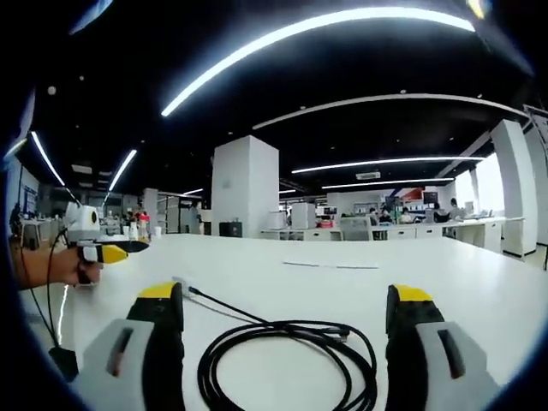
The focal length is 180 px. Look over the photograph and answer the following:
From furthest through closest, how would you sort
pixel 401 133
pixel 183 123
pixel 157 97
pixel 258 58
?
pixel 401 133, pixel 183 123, pixel 157 97, pixel 258 58

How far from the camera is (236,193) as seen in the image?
334.1 centimetres

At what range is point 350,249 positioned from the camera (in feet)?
2.417

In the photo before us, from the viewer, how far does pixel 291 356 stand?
0.444ft

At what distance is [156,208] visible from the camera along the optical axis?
5.658m

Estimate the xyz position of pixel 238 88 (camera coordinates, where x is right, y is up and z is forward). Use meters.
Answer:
(-0.676, 1.767, 2.170)

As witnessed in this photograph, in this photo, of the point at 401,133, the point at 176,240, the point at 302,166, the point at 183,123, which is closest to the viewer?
the point at 176,240

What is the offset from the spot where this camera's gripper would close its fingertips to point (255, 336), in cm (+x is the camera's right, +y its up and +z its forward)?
(-4.5, -9.5, 4.3)

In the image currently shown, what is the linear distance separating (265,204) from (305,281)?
128.28 inches

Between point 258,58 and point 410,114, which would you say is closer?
point 258,58

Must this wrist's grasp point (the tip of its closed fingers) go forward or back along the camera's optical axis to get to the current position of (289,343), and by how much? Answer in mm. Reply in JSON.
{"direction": "forward", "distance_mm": 31}

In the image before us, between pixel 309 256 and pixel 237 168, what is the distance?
3.069 metres

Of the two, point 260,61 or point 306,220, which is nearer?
point 260,61

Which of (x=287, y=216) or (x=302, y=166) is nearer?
(x=287, y=216)

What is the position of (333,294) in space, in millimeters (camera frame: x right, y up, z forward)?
(89, -157, 292)

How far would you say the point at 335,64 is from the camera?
1710 millimetres

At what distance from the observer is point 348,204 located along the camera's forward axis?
566.2 centimetres

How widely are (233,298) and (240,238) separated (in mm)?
1125

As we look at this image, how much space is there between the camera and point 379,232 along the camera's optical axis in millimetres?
2194

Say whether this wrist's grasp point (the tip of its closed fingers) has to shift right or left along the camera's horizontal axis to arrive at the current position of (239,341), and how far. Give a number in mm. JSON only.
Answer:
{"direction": "left", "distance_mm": 61}

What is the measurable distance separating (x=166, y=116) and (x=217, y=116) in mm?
939

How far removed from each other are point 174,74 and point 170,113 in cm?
69.5

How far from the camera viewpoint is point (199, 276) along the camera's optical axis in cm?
40.1

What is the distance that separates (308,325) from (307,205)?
8.390 feet

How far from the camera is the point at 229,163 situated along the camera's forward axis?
3.500 m

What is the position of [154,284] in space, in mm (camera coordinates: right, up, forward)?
(-282, -166, 291)

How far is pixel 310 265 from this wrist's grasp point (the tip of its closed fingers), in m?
0.423
